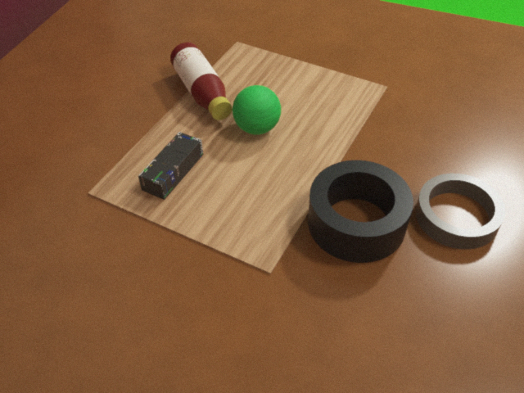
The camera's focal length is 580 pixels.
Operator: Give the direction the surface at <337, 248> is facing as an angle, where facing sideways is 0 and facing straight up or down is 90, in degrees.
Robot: 0
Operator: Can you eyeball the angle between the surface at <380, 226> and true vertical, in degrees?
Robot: 90
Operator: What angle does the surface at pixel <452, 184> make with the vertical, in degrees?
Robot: 1
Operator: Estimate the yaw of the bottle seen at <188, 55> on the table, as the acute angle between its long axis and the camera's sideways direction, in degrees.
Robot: 64
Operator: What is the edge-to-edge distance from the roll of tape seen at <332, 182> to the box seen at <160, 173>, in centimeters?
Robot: 16.5
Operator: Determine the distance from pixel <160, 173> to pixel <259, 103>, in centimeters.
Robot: 15.7
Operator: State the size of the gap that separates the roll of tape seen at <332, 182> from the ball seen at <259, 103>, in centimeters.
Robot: 11.7
